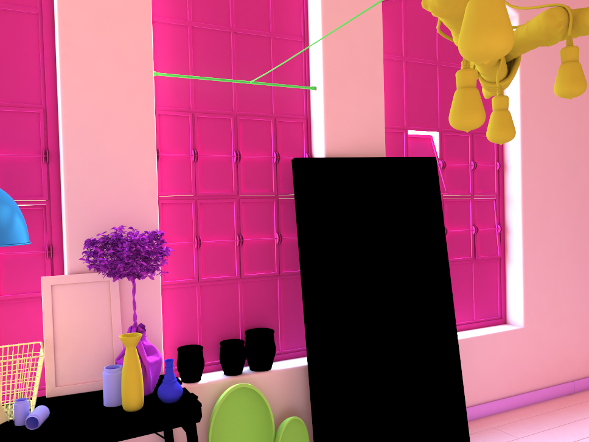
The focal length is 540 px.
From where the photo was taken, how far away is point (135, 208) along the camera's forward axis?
3329mm

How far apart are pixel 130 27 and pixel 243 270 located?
1.76 meters

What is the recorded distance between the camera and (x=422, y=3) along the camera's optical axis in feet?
4.87

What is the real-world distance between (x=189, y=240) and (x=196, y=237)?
6cm

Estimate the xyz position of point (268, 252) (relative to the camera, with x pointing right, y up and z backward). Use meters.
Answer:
(-0.20, -0.24, -3.97)

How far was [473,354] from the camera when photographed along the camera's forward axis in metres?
4.62

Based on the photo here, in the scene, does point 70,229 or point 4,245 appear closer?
point 4,245

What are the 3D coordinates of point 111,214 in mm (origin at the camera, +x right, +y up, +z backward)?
(-1112, 39, -3260)

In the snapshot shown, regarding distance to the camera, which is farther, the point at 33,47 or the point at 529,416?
the point at 529,416

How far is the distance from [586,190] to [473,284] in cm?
155

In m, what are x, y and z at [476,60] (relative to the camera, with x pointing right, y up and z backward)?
(0.35, 0.31, -1.04)

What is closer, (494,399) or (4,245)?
(4,245)

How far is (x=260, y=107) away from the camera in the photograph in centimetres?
395

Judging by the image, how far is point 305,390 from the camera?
387 centimetres

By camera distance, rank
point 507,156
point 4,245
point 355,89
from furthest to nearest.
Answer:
point 507,156 > point 355,89 > point 4,245

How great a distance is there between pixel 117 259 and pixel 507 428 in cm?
342

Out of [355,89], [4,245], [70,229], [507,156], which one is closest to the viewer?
[4,245]

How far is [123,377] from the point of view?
8.92 ft

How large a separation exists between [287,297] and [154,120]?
5.28 feet

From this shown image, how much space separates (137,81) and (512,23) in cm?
348

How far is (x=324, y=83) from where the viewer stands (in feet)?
13.0

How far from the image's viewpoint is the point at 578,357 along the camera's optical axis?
5.26m

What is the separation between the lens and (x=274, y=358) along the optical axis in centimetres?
380
